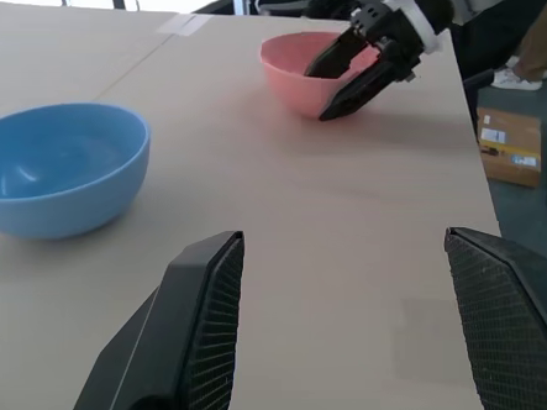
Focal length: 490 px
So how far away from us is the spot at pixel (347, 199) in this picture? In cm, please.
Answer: 37.7 cm
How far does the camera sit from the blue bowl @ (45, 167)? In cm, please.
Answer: 39.8 cm
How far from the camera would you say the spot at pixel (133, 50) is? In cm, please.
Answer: 66.0 cm
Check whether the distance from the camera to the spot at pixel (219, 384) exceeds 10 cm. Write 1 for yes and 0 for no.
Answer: 0
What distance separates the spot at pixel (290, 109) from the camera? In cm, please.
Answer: 49.6 cm
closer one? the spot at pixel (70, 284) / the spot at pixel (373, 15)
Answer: the spot at pixel (70, 284)
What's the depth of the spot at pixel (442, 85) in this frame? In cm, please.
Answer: 53.7 cm
